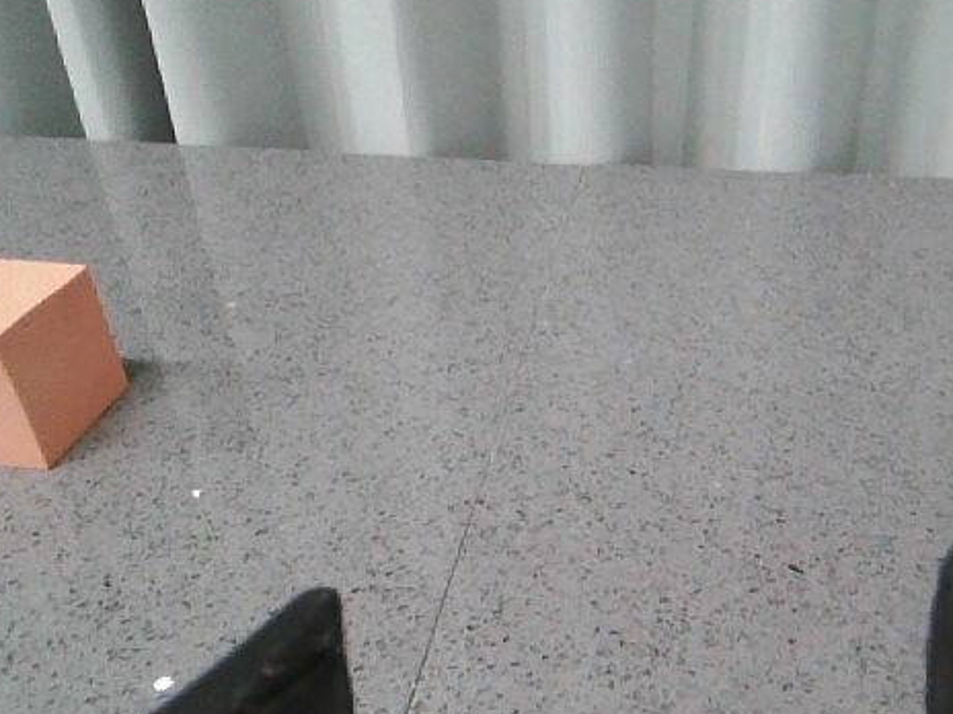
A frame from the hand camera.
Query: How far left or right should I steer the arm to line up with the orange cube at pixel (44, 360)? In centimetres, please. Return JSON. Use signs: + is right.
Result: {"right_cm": -23}
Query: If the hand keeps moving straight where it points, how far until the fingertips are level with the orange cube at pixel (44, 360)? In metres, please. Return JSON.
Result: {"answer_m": 0.28}
